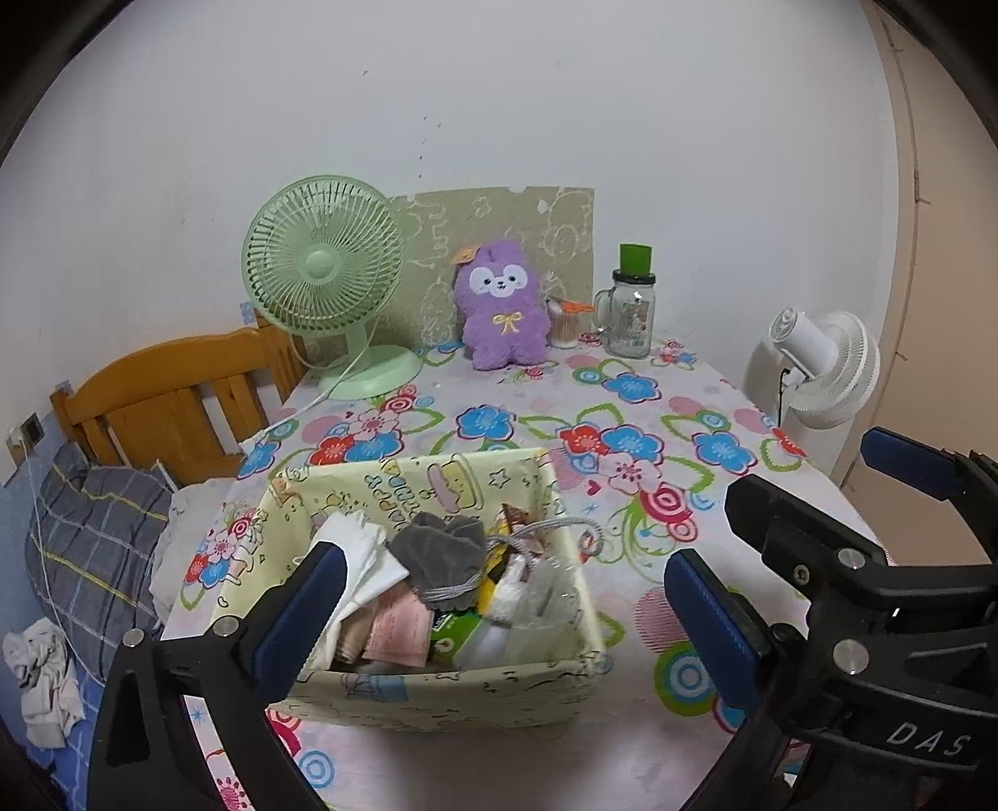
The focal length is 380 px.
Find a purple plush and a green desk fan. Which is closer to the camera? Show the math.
Purple plush: pixel (497, 294), depth: about 55.8 cm
Green desk fan: pixel (324, 251), depth: about 37.6 cm
Comparison: 37.6 < 55.8
Answer: green desk fan
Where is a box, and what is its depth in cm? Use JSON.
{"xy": [538, 694], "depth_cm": 13.5}
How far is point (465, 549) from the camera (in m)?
0.197
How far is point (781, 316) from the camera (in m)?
0.637
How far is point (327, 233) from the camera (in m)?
0.373
